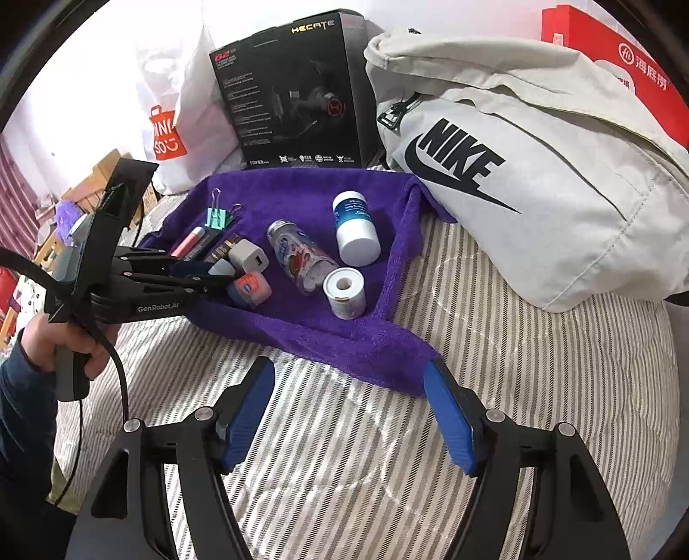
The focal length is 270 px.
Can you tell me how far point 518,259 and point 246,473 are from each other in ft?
0.871

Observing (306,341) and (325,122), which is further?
(325,122)

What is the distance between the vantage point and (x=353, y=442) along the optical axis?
161 millimetres

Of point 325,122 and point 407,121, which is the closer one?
point 407,121

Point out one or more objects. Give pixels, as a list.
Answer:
- red box (620, 65)

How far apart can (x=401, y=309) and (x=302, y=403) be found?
0.355ft

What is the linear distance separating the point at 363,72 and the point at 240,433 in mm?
376

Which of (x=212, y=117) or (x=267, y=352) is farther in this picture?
(x=212, y=117)

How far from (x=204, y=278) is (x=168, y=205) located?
1.140ft

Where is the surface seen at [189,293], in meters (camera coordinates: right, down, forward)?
(-0.121, 0.000, 0.174)

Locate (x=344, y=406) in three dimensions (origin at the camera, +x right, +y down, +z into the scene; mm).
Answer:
(-4, 80, 176)

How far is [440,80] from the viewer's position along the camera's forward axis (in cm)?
19.0

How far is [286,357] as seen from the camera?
0.670 feet

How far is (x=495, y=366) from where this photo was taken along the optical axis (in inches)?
6.85

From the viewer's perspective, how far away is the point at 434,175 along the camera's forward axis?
227 millimetres

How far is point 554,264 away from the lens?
0.148 metres

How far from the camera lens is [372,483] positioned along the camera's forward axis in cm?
14.1

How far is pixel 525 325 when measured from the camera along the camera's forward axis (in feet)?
0.619
